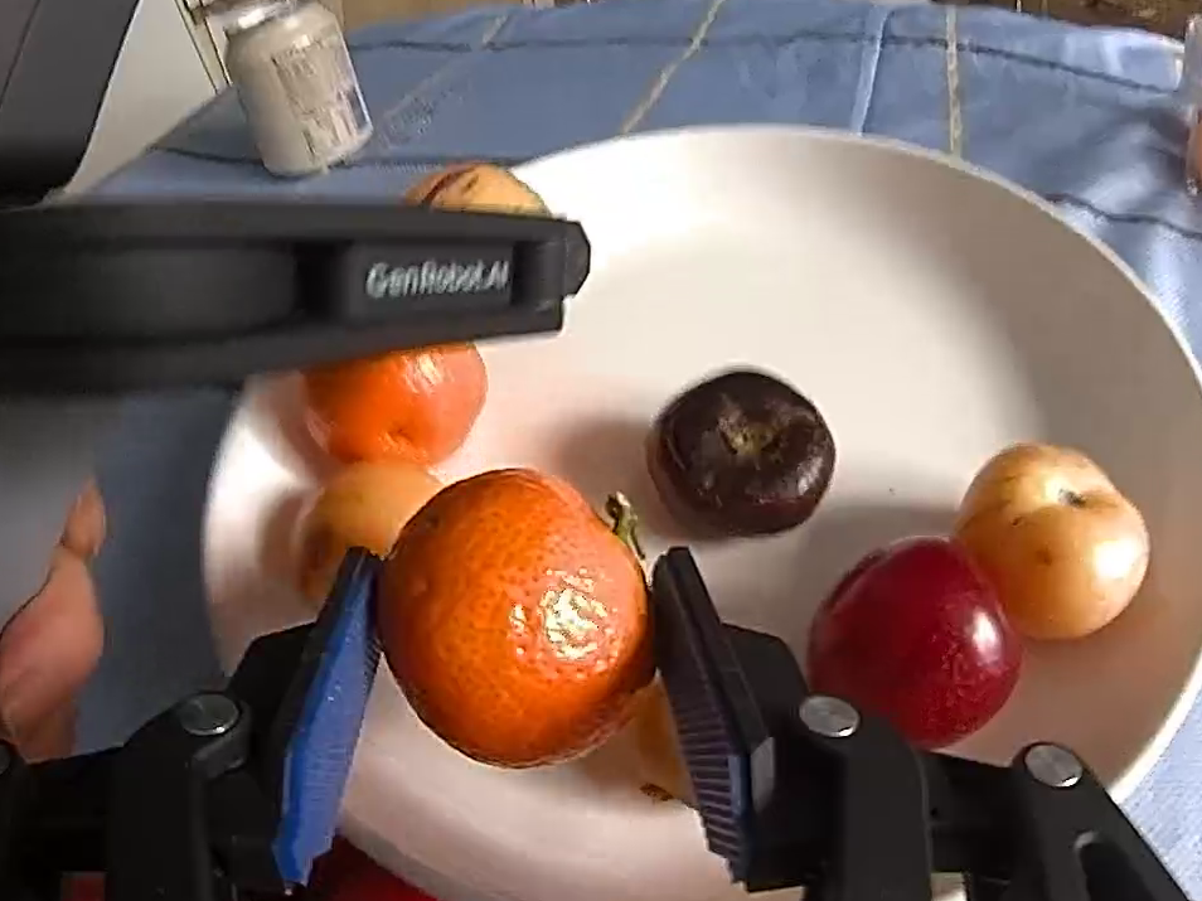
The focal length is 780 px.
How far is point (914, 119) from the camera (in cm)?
32.0
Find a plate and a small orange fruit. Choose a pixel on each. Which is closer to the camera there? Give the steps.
Plate: pixel (943, 318), depth ≈ 21.2 cm
Small orange fruit: pixel (515, 637), depth ≈ 9.5 cm
Depths: 9.5 < 21.2
Closer: small orange fruit
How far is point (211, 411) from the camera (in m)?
0.268
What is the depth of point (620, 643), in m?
0.099
